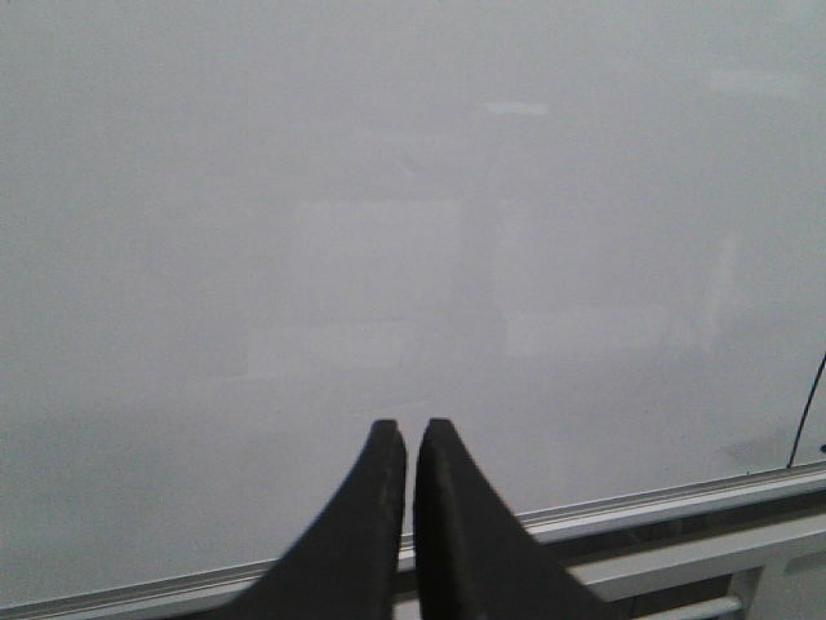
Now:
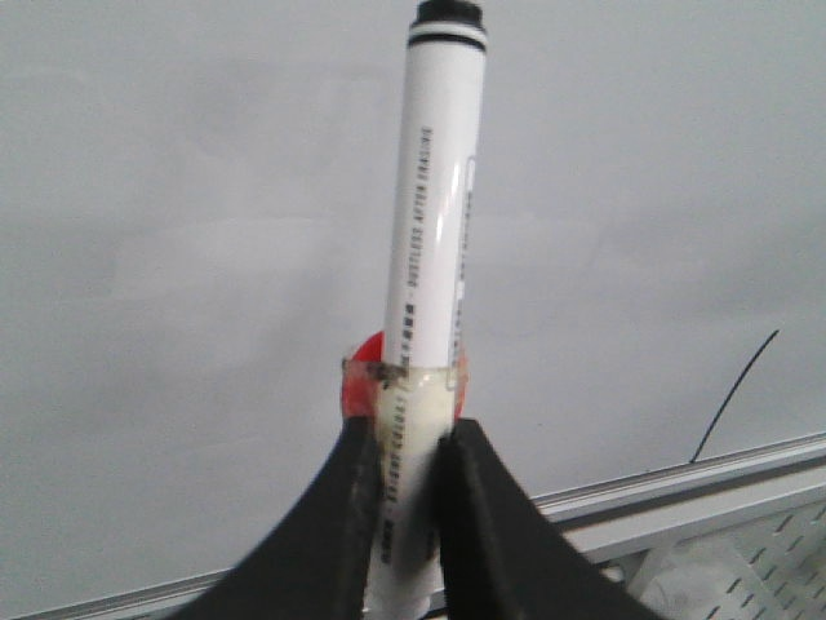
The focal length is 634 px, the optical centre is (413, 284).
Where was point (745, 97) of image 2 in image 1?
[774, 124]
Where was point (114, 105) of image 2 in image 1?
[356, 138]
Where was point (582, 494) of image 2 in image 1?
[687, 492]
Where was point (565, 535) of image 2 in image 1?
[677, 545]
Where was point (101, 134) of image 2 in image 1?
[346, 157]
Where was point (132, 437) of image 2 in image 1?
[336, 393]
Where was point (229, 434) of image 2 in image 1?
[402, 398]
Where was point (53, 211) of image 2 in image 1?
[312, 209]
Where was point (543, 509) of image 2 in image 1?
[655, 505]
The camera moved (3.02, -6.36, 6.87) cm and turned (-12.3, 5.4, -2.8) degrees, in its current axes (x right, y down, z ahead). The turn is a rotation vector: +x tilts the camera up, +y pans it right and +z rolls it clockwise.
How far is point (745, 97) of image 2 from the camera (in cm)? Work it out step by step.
Match in image 1: (774, 124)
Lens distortion: small
Without the rotation = (774, 124) rotated by (12.3, -5.4, 2.8) degrees = (733, -2)
Parallax in y = -2 - 97 = -99 px
Pixels from centre = -2 - 284 = -286 px
Depth = (focal length × move down - pixels from centre × move ahead) / parallax = (634 × (-6.36) - (-286) × 6.87) / (-99) = (-4032.24 - (-1964.82)) / (-99) = -2067.42 / (-99) = 20.9 cm
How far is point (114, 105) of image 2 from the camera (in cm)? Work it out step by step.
Match in image 1: (356, 138)
Lens distortion: small
Without the rotation = (356, 138) rotated by (12.3, -5.4, 2.8) degrees = (299, -23)
Parallax in x = 299 - 114 = 185 px
Pixels from centre = 299 - 413 = -114 px
Depth = (focal length × move right - pixels from centre × move ahead) / parallax = (634 × 3.02 - (-114) × 6.87) / 185 = (1914.68 - (-783.18)) / 185 = 2697.86 / 185 = 14.6 cm
